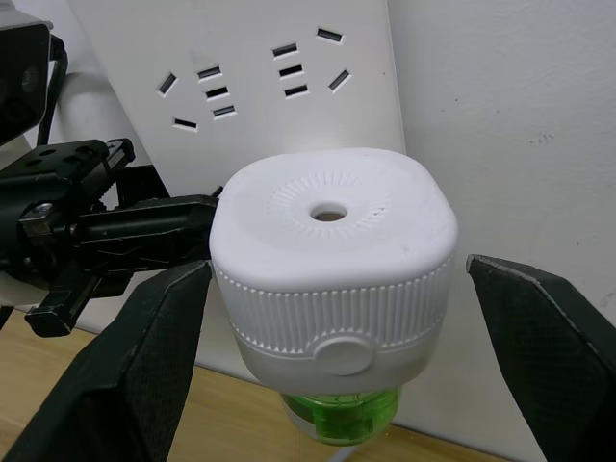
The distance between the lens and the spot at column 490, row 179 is 14.6 cm.
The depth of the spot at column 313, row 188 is 10.0 cm.
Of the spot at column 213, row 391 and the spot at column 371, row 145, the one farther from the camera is the spot at column 213, row 391.
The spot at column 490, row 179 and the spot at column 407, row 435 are 22.4 cm apart.
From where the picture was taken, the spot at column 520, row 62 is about 11.9 cm away.
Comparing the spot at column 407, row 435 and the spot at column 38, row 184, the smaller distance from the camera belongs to the spot at column 38, row 184.
